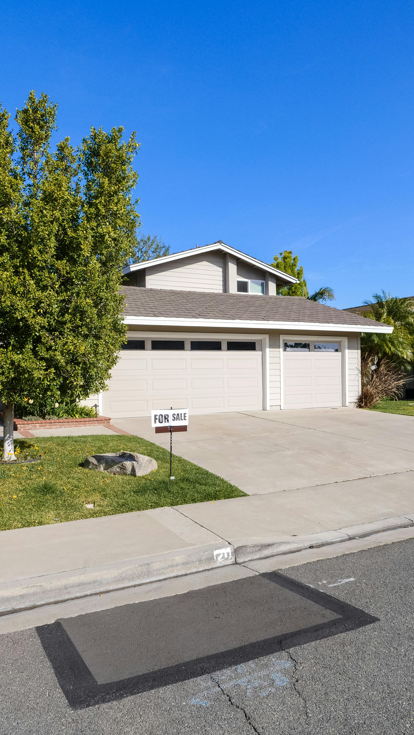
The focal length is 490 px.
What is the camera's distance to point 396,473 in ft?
27.6

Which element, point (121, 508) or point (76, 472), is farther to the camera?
point (76, 472)

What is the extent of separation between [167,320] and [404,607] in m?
11.3

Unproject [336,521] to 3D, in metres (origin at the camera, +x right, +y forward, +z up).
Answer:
(1.58, 6.02, -1.88)

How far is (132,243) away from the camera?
860 centimetres

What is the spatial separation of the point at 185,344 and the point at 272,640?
483 inches

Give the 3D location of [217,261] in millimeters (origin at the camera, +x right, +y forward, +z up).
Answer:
(405, 19188, 4109)

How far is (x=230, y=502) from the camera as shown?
6699 millimetres

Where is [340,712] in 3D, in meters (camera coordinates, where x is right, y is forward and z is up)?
(0.74, 2.74, -1.92)

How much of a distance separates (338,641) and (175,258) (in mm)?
15627

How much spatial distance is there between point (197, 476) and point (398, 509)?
2.98 meters

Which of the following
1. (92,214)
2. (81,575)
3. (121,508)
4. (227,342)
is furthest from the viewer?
(227,342)

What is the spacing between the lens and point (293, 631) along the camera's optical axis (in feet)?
11.9

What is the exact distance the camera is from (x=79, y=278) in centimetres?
753

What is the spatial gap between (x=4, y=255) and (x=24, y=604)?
5068 millimetres

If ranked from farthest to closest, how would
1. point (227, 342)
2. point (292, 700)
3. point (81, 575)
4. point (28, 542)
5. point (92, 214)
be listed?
point (227, 342), point (92, 214), point (28, 542), point (81, 575), point (292, 700)

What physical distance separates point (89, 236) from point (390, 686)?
663cm

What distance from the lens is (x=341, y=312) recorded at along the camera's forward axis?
1931cm

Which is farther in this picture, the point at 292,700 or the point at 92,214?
the point at 92,214

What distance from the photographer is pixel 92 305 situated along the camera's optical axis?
25.2ft

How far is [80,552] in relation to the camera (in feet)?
16.1

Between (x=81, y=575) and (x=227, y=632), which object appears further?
(x=81, y=575)

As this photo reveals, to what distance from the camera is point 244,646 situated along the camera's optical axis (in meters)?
3.42
